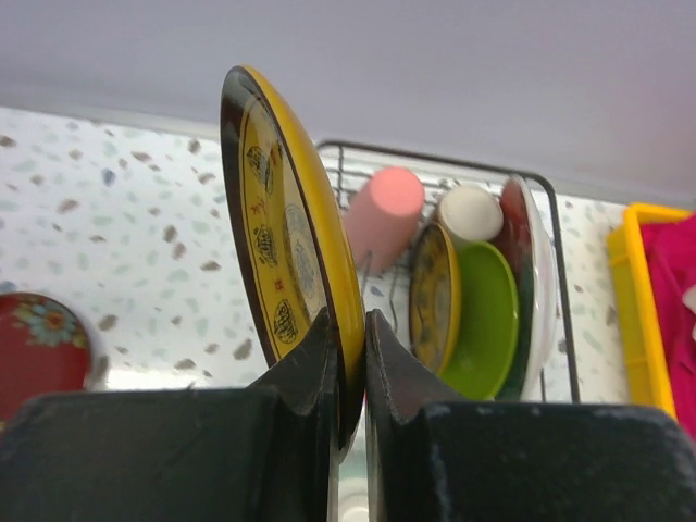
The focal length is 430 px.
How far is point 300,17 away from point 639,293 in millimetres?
463

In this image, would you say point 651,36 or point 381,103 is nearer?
point 651,36

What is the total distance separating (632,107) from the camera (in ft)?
1.568

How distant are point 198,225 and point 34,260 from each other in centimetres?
17.0

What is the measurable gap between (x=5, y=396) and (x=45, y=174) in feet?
0.801

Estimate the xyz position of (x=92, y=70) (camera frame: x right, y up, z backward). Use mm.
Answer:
(-304, 228, -487)

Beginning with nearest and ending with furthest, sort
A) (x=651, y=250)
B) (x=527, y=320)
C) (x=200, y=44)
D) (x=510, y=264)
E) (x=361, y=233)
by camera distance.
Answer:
(x=527, y=320) < (x=510, y=264) < (x=361, y=233) < (x=200, y=44) < (x=651, y=250)

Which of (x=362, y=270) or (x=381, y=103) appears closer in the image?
(x=362, y=270)

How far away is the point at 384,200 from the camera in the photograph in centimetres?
38.1

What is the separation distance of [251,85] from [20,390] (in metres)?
0.413

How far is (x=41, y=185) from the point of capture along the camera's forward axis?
0.476 metres

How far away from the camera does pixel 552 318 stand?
29.4cm

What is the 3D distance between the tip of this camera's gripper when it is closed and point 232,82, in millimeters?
109

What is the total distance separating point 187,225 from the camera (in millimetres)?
485

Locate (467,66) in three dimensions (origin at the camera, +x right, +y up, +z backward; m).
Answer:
(0.116, 0.211, -0.446)

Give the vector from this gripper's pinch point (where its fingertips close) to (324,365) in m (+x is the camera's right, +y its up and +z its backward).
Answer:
(-0.006, -0.004, 0.056)

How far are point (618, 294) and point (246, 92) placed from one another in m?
0.527

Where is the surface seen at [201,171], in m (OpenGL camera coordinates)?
(-0.186, 0.116, -0.512)

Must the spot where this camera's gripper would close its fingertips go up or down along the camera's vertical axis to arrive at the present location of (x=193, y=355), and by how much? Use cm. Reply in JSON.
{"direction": "down", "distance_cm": 7.2}

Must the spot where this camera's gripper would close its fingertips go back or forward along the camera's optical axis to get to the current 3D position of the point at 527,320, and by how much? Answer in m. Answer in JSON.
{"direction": "forward", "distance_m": 0.163}

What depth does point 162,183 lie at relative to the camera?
1.636 feet

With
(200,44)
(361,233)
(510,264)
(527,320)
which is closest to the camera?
(527,320)

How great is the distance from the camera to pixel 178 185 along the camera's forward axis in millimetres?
501

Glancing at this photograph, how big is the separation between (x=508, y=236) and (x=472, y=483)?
1.361ft

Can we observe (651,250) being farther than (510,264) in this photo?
Yes

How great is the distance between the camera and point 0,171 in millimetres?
474

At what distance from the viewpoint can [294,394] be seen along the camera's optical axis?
77mm
